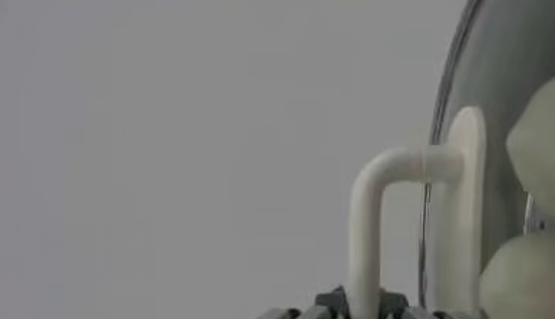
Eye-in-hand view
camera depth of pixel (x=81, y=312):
51 centimetres
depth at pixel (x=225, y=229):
52 centimetres
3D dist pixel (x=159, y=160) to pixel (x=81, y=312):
18 centimetres
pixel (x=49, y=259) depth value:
52 centimetres
